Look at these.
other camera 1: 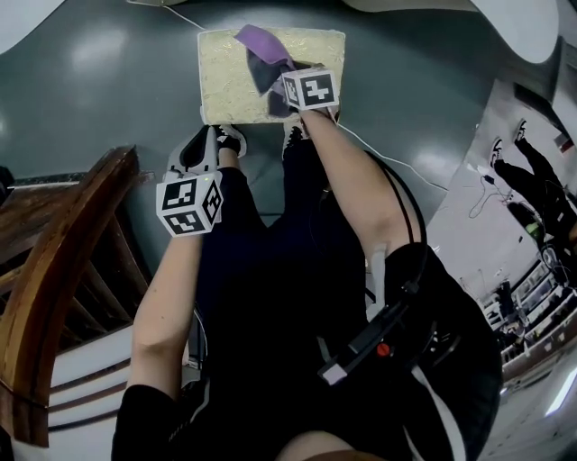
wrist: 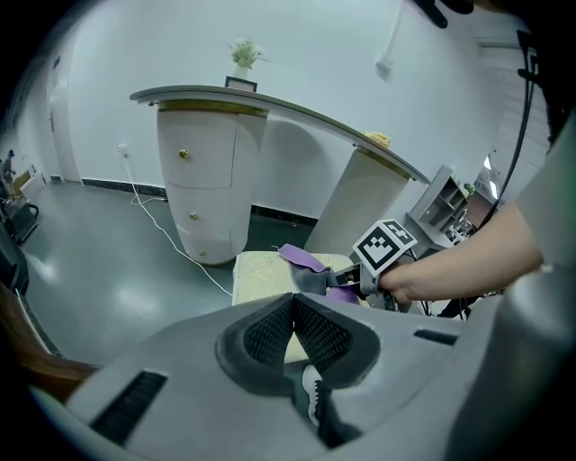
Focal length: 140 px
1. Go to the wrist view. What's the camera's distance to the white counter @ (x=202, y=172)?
About 35.3 cm.
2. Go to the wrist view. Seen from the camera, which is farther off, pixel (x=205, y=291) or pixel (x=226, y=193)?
Pixel (x=205, y=291) is further away.
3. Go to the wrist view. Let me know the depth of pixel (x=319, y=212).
Roughly 113.2 cm from the viewpoint.
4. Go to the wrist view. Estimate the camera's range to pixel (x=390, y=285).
Roughly 17.7 cm.
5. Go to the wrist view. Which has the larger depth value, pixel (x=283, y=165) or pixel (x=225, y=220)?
Pixel (x=283, y=165) is more distant.
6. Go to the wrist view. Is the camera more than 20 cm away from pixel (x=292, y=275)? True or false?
True.
